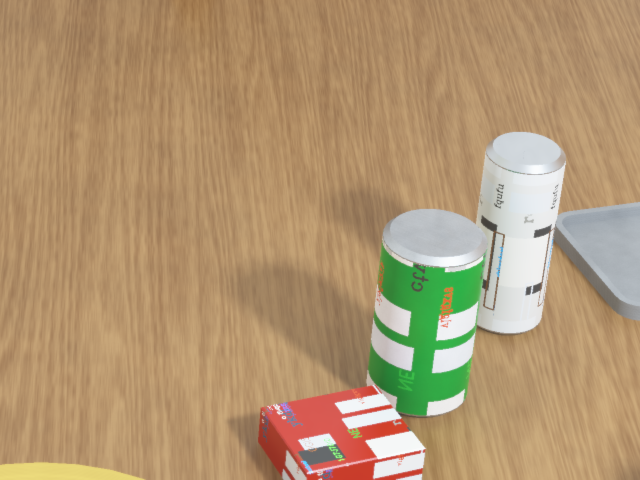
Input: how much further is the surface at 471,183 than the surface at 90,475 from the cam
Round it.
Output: 0.4 m.
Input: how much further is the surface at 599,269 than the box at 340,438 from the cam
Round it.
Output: 0.2 m.
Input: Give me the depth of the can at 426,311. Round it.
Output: 1.4 m.
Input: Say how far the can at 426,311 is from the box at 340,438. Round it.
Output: 0.1 m.
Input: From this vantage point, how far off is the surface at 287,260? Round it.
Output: 1.6 m.
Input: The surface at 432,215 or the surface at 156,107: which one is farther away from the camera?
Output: The surface at 156,107.
